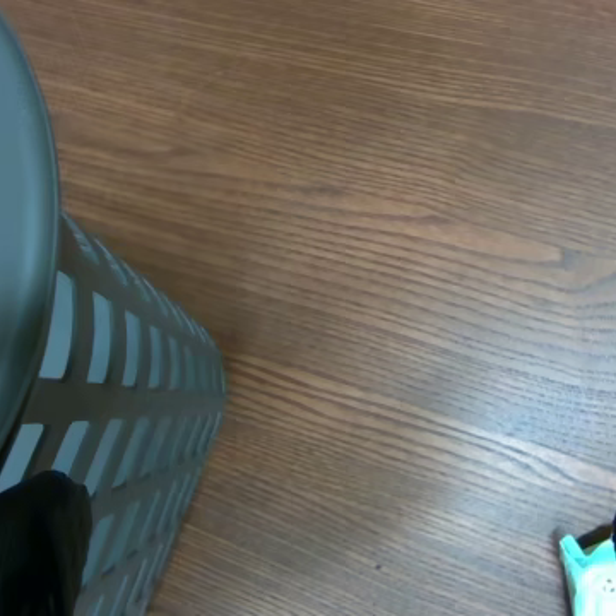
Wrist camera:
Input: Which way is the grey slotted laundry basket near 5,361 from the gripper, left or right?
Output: Left
